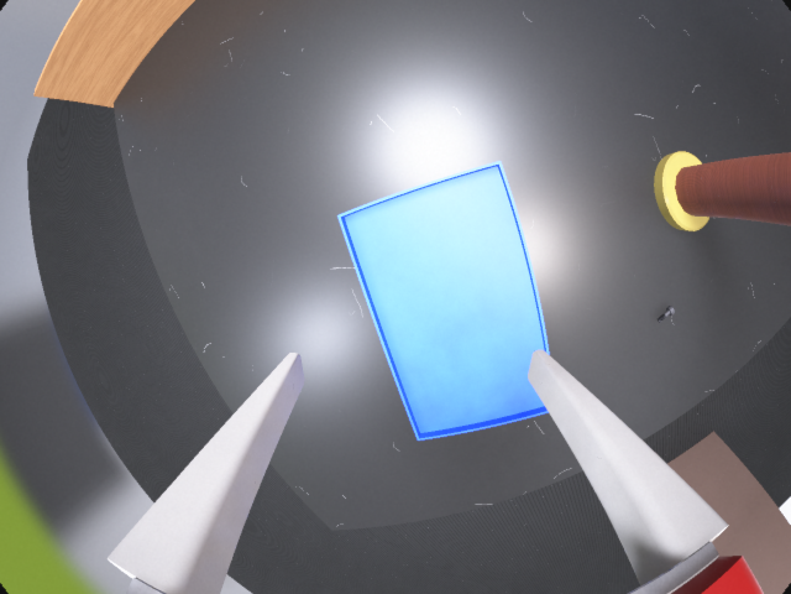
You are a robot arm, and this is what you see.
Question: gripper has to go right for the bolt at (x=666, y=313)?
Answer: yep

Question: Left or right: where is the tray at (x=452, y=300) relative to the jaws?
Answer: Right for the tray at (x=452, y=300).

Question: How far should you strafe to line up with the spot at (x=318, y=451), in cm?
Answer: Should be 12.5 centimeters left.

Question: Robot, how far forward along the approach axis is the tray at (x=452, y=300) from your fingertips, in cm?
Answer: Roughly 16.9 centimeters ahead of the tips.

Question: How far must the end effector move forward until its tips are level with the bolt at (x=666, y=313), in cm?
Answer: About 11.5 centimeters along the axis.

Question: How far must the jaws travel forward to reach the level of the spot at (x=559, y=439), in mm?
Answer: Looks like 125 millimeters.

